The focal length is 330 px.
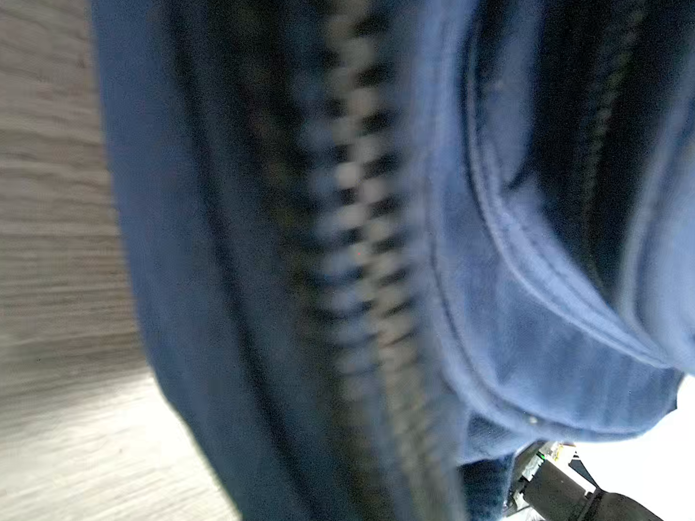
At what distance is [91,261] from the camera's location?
0.071 metres

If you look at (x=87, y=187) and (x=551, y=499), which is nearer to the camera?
(x=87, y=187)

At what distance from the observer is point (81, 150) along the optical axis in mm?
62

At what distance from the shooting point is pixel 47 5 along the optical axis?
0.168ft

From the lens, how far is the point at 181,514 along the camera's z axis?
0.391ft

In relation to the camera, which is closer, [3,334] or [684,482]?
[3,334]

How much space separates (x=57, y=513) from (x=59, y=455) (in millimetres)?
19

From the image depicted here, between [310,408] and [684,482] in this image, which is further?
[684,482]

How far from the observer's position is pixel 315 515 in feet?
0.211

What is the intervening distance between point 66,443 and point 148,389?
0.022 m

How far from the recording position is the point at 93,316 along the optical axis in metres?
0.075

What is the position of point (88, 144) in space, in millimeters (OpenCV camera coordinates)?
(-56, -23, 63)

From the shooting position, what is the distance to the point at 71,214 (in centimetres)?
6.5

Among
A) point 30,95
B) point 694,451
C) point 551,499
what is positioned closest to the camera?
point 30,95

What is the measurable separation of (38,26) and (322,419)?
0.288 ft

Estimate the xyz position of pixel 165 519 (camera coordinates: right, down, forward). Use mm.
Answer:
(-66, 86, 115)

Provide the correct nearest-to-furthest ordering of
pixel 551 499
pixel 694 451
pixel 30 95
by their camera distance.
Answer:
1. pixel 30 95
2. pixel 551 499
3. pixel 694 451

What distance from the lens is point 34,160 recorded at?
0.189 ft

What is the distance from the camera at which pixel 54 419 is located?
0.078m

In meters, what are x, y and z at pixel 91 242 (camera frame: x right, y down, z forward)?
(-0.060, -0.004, 0.069)

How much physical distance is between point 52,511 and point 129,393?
3.6 centimetres

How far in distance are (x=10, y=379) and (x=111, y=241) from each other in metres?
0.037
